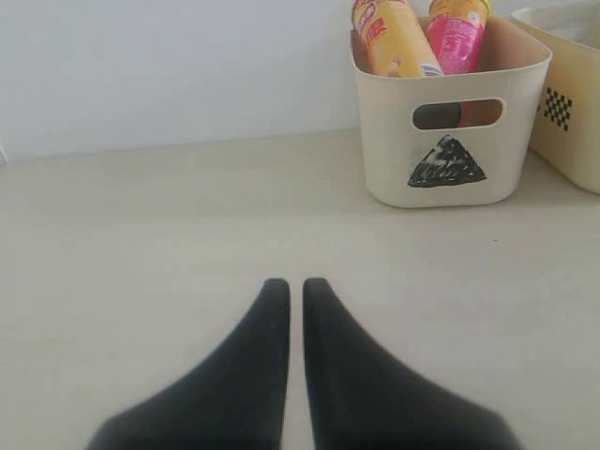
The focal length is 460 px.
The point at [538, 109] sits 512 mm from the camera.
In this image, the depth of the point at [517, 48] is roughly 484 mm.
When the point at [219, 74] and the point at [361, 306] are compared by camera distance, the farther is the point at [219, 74].
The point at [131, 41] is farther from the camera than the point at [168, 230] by 111 mm.
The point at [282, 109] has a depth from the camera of 659 mm.
